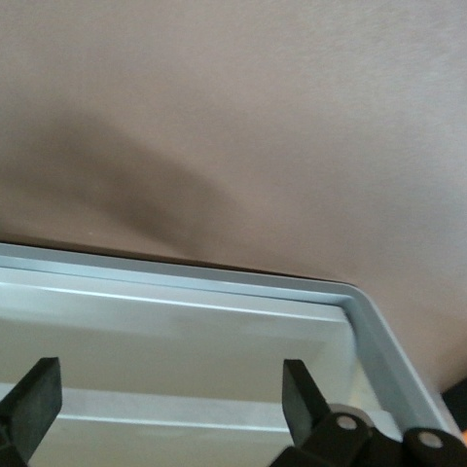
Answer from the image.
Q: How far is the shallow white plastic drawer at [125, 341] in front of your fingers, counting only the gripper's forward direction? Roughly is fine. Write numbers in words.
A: six centimetres
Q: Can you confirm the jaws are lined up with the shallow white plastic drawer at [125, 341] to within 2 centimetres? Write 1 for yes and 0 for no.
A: 0
